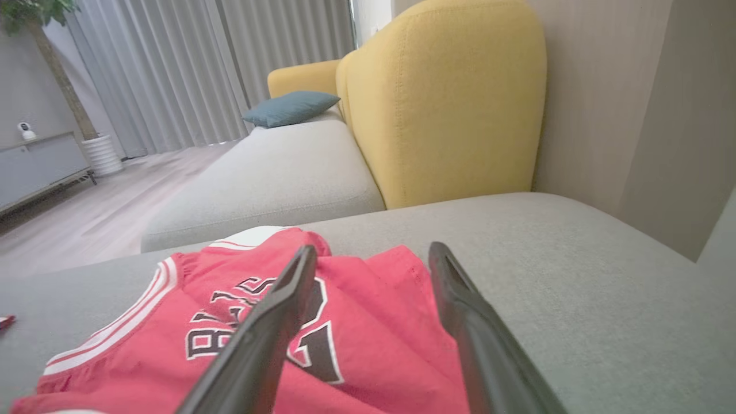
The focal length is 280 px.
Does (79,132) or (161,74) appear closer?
(79,132)

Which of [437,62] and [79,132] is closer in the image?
[437,62]

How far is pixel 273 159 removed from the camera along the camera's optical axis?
0.866m

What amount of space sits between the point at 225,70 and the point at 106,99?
1.402m

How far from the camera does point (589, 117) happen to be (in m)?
0.463

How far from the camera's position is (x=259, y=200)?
63.8cm

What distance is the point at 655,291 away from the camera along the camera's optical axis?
252mm

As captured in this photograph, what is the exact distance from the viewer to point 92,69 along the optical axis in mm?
2957

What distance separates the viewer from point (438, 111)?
499 millimetres

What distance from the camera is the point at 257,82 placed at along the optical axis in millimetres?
3300

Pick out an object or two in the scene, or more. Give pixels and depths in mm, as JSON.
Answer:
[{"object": "jersey", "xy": [373, 321], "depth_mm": 208}]

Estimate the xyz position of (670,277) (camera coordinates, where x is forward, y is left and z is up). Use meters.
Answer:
(0.266, -0.297, -0.047)

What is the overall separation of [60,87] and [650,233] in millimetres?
4125

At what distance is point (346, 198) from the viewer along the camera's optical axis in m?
0.639

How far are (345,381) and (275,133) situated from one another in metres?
1.330

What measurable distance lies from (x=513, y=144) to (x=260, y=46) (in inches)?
139.59

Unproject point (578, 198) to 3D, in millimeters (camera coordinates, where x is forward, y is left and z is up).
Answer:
(517, -390, 59)

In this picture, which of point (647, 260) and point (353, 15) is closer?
point (647, 260)
